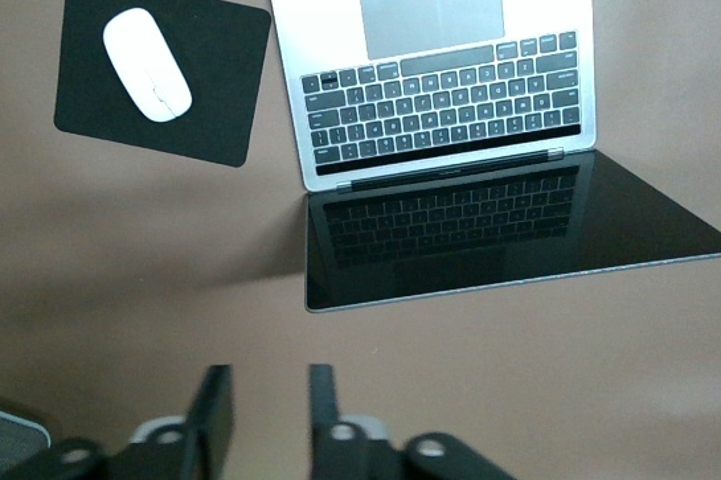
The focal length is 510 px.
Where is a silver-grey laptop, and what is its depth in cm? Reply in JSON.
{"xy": [446, 62], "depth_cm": 50.5}
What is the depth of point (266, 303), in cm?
58.2
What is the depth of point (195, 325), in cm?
59.2
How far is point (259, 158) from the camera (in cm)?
54.0
